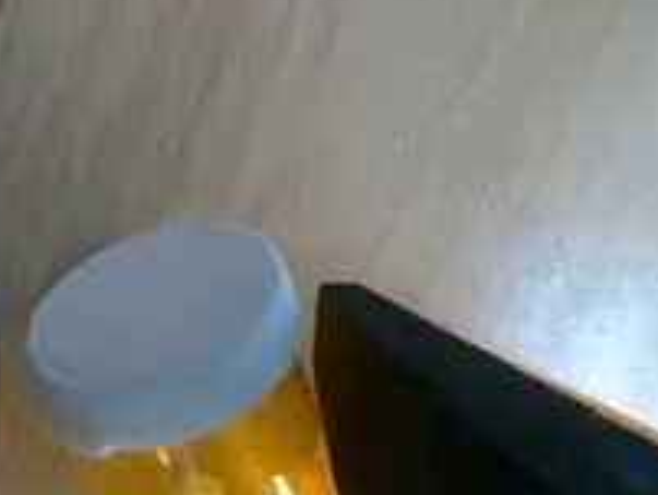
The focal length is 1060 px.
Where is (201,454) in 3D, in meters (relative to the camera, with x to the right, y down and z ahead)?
(-0.013, 0.020, 0.104)

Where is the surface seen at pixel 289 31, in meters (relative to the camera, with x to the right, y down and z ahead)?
(-0.004, -0.024, 0.117)

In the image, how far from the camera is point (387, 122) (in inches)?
5.10

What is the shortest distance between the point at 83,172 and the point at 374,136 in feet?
0.124

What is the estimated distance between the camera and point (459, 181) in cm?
13.9

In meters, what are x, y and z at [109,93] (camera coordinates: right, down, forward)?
(-0.022, -0.016, 0.106)

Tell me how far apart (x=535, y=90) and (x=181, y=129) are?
0.051 m

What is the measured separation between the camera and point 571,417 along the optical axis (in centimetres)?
8.2

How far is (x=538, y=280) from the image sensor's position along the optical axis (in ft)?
0.503

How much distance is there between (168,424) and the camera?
0.097 meters

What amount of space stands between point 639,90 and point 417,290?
1.69 inches

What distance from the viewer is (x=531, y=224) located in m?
0.149

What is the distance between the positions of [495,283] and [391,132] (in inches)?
1.14

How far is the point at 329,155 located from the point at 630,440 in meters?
0.055

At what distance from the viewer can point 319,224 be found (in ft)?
0.419

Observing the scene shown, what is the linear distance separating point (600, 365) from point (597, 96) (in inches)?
1.58

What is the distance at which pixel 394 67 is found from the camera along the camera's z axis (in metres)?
0.128

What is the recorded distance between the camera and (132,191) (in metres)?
0.111

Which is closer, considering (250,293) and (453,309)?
(250,293)
